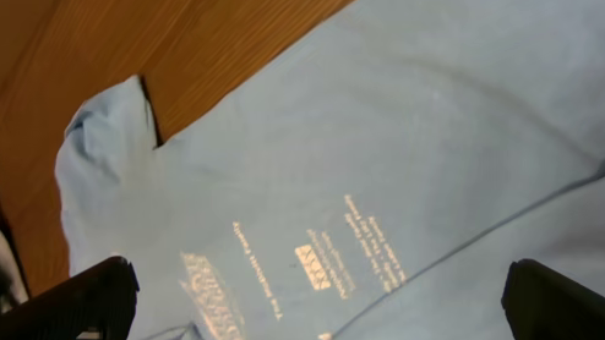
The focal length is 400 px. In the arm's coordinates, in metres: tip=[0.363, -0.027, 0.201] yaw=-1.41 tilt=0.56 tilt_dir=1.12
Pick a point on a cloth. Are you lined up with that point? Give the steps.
Cloth: pixel (446, 125)
Where the gripper would land: (455, 153)
Offset right in the image ≈ -0.008 m
Offset up in the image ≈ 0.019 m
Image right, in the arm's axes = (cos(yaw), sin(yaw)) = (cos(-1.41), sin(-1.41)) = (0.160, -0.987)
Image up, in the arm's axes = (-sin(yaw), cos(yaw)) = (0.987, 0.160)
Move = offset right × image right + offset up × image up = -0.008 × (0.160, -0.987) + 0.019 × (0.987, 0.160) = (0.017, 0.011) m
New position = tip + move = (0.363, -0.027) + (0.017, 0.011) = (0.380, -0.016) m
Length of the move = √(0.017² + 0.011²) = 0.02025 m
Lined up (within 0.02 m)? 0.02025 ≥ 0.02, so no
